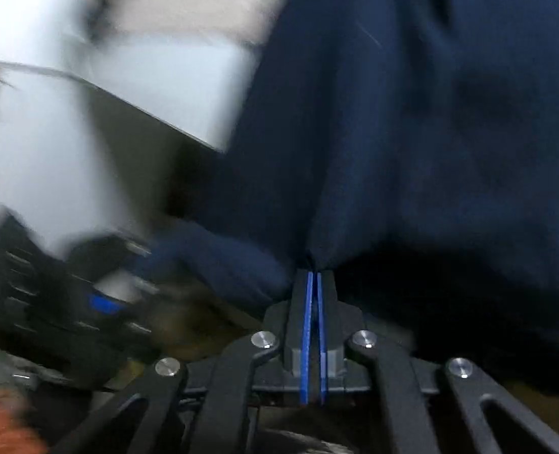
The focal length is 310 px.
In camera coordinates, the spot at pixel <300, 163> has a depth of 13 centimeters.
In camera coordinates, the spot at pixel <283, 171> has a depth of 14 centimeters.
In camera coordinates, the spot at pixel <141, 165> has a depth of 75 centimeters.
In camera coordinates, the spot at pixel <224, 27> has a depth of 19 centimeters.
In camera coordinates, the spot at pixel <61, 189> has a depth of 59 centimeters.
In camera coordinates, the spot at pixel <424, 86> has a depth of 11 centimeters.
